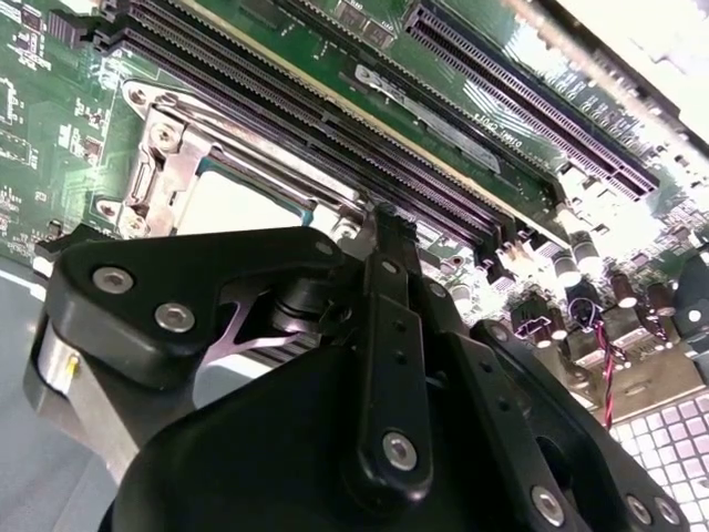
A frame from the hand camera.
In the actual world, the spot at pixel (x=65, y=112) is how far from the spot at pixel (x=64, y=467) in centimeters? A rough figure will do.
13
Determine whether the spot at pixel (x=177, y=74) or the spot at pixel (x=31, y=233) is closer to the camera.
spot at pixel (x=177, y=74)
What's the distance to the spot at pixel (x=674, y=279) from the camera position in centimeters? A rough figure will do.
17
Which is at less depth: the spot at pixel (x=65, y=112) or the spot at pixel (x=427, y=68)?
spot at pixel (x=427, y=68)
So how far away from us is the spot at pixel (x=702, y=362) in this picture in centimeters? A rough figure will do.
16
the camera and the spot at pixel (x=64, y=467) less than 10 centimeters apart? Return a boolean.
false
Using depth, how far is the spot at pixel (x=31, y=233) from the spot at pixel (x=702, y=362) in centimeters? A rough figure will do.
27
